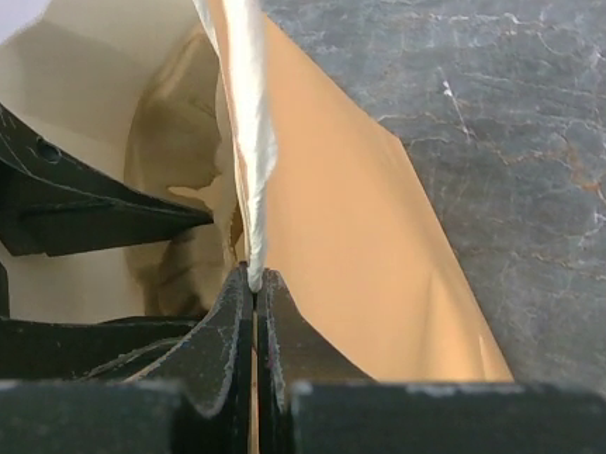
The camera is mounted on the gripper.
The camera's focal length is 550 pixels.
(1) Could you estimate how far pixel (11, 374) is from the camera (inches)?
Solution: The camera is 4.9 inches from pixel (11, 374).
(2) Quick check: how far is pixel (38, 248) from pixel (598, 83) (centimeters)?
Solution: Looks like 33.2 centimeters.
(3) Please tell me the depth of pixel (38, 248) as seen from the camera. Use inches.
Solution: The camera is 7.5 inches from pixel (38, 248).
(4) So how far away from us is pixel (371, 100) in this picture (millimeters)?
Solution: Close to 422 millimeters.
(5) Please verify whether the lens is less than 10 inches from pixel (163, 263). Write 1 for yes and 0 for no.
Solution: 1
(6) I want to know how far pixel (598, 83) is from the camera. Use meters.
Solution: Pixel (598, 83) sits about 0.347 meters away.
